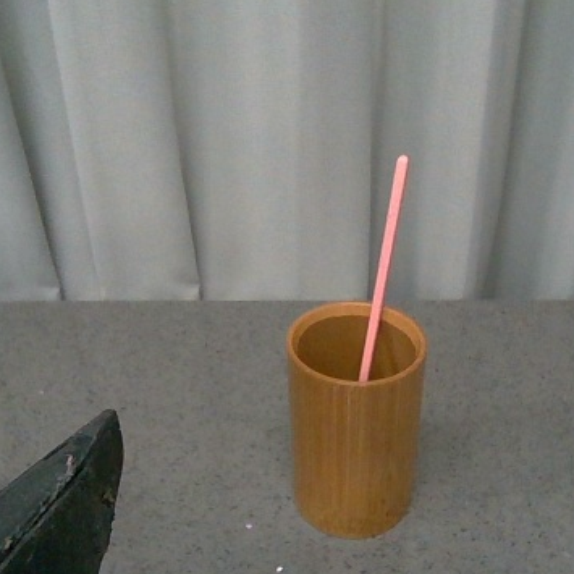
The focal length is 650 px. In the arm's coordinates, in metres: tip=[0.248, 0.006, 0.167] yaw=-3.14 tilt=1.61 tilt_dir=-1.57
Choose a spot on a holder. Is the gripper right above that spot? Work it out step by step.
Holder: at (356, 445)
Where the gripper would land: below the image
Error right in the image ≈ 0.005 m
Error up in the image ≈ 0.203 m
Image right, in the arm's axes = (cos(yaw), sin(yaw)) = (cos(-3.14), sin(-3.14)) = (-1.000, -0.002)
Image up, in the arm's axes = (-sin(yaw), cos(yaw)) = (0.002, -1.000)
Move = error right · image right + error up · image up = 0.005 · (-1.000, -0.002) + 0.203 · (0.002, -1.000) = (-0.005, -0.203) m
Target = tip + move = (0.248, 0.006) + (-0.005, -0.203) = (0.243, -0.197) m
Length of the move = √((-0.005)² + (-0.203)²) = 0.203 m
Lined up (within 0.02 m)? 0.203 ≥ 0.02, so no
